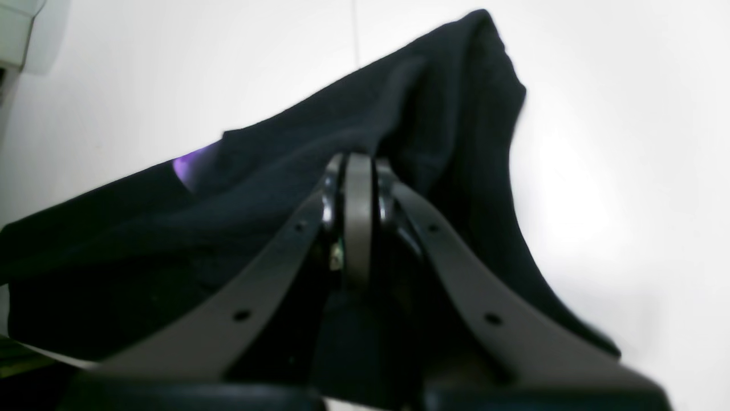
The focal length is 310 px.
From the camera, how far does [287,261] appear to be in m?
0.074

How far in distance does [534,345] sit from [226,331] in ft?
0.171

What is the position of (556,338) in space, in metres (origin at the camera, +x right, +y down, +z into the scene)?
(0.032, 0.023, 0.053)

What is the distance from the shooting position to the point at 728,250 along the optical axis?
15.1 centimetres

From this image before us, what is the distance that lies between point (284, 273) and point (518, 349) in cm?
4.8

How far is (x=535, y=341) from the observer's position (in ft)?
0.172

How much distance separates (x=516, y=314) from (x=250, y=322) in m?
0.049

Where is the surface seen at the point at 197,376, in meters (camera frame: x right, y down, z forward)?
(-0.024, 0.025, 0.045)

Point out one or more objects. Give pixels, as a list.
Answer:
- T-shirt (411, 108)

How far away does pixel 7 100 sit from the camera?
0.510 m

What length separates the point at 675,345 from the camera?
0.517ft

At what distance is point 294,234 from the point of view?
8.4cm

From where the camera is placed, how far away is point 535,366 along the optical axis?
0.156ft

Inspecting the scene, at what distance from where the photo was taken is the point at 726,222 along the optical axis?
15.2 cm
